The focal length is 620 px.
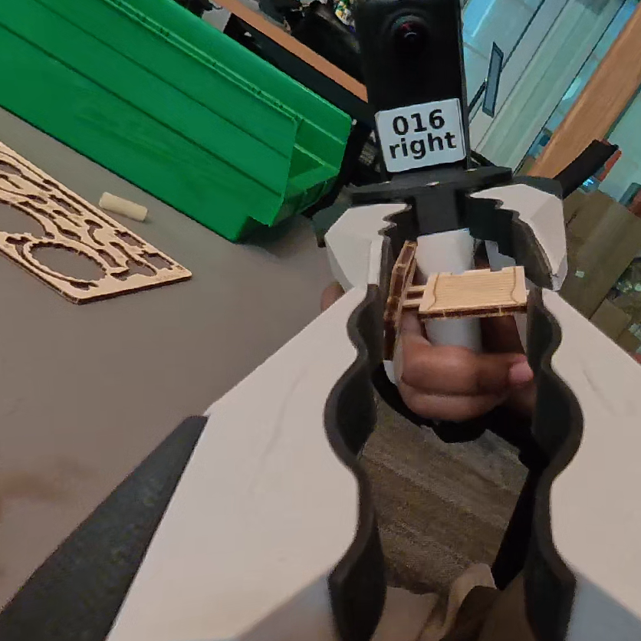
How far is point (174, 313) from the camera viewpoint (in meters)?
0.353

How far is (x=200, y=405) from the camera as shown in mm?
294

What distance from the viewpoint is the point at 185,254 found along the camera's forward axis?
1.391 feet

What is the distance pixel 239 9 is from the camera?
160.4 centimetres

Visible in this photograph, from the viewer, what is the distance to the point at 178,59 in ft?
1.429

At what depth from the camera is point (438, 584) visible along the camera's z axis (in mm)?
1392

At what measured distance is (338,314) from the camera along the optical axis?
0.397ft

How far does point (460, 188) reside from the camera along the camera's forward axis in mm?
251

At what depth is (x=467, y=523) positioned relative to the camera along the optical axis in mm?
1645
